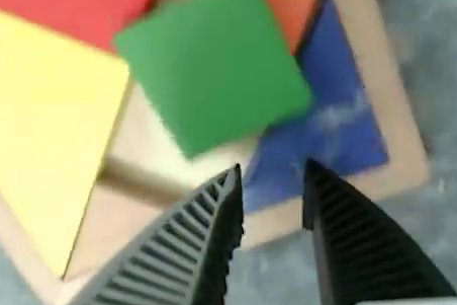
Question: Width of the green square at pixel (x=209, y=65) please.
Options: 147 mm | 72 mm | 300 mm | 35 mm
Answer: 35 mm

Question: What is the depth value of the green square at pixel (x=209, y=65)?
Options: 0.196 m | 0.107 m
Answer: 0.107 m

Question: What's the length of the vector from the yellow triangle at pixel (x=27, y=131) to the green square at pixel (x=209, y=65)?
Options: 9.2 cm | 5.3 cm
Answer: 5.3 cm

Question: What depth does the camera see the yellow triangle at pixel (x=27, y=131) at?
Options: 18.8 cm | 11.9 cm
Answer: 11.9 cm

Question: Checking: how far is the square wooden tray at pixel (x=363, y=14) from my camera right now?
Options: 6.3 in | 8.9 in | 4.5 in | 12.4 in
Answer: 4.5 in

